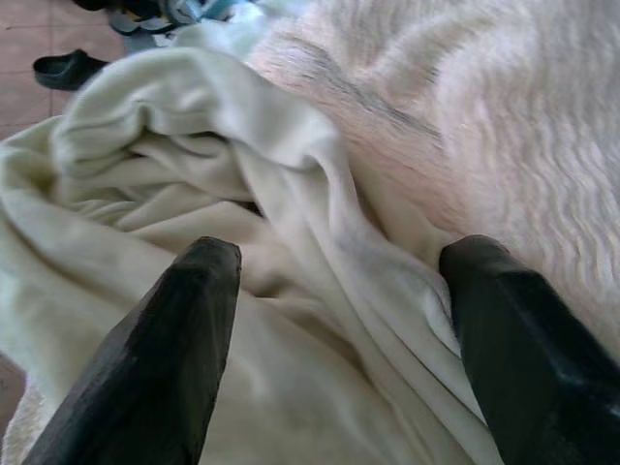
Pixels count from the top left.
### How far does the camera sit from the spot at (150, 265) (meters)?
0.119 meters.

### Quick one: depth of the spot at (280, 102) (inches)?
The camera is 3.9 inches from the spot at (280, 102).

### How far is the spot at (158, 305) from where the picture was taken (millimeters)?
It's 65 millimeters away.

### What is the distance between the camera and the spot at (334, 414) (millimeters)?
The spot at (334, 414) sits about 100 millimeters away.

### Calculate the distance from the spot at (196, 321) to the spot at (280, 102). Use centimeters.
5.7 centimeters

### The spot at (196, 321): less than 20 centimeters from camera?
yes

